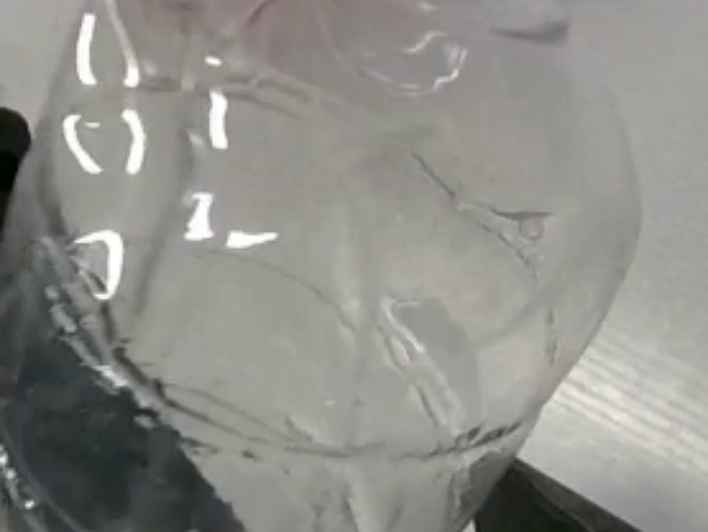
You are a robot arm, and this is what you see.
Operator: Give me the direct distance from the spot at pixel 609,39 to the spot at pixel 663,31. Report lengths in millimeters. Roughly is fine. Answer in JSON.
Robot: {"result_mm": 19}
Operator: What's the depth to the spot at pixel 604,497? Report lengths in millimeters. Roughly is fine. Answer in JSON.
Robot: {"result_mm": 344}
Operator: How far apart, point to point, are the spot at pixel 704,405 and the spot at pixel 699,433? Report lengths in millimeters. Roughly is fine. Answer in JSON.
Robot: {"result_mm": 9}
Operator: Compute the norm of the vector from the spot at pixel 693,297 to the spot at pixel 550,405. Report lengths in millimeters. Roughly is fine. Answer in JSON.
Robot: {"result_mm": 59}
